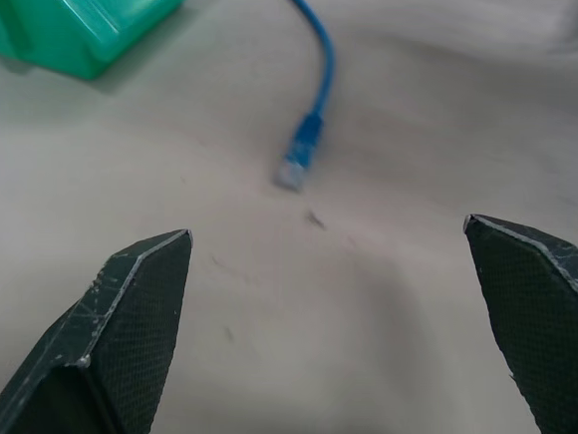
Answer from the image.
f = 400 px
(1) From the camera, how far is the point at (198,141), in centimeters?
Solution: 16.8 centimeters from the camera.
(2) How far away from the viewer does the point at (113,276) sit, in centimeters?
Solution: 6.8 centimeters, roughly.
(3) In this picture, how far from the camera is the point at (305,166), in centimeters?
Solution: Close to 15.5 centimeters.
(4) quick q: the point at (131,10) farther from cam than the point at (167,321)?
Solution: yes
